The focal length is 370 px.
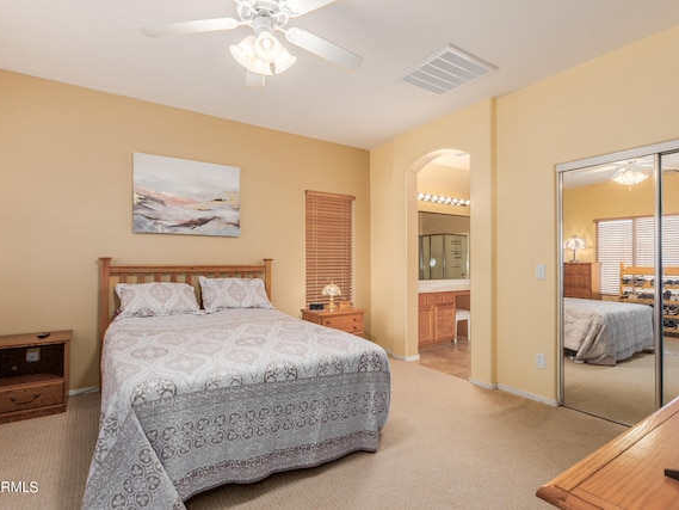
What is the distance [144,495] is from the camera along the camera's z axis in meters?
1.67

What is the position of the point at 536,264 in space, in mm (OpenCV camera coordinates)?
(1784, 87, 3353)

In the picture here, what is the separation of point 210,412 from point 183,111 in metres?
3.30

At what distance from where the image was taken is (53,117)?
3.35 m

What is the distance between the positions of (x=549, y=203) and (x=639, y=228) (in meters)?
0.67

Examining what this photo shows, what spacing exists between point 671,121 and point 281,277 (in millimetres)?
3838

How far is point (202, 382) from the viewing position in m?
1.89

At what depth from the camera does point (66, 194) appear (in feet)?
11.1

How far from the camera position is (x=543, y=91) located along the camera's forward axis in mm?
3301

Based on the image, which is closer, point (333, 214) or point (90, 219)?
point (90, 219)

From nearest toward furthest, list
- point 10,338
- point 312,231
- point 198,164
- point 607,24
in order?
point 607,24 < point 10,338 < point 198,164 < point 312,231

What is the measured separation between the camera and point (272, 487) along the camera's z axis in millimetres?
2059

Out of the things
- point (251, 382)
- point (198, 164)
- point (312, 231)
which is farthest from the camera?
point (312, 231)

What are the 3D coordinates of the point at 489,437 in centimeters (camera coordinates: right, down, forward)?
(107, 130, 263)

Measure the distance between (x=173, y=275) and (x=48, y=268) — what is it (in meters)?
1.05

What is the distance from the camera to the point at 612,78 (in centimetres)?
287

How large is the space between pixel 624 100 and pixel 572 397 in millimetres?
2415

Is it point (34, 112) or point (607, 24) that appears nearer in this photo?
point (607, 24)

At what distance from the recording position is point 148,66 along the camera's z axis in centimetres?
308

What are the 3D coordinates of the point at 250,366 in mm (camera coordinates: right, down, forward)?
(-502, 622, 2060)

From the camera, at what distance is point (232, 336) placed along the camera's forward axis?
262cm

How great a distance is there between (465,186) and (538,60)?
11.6ft
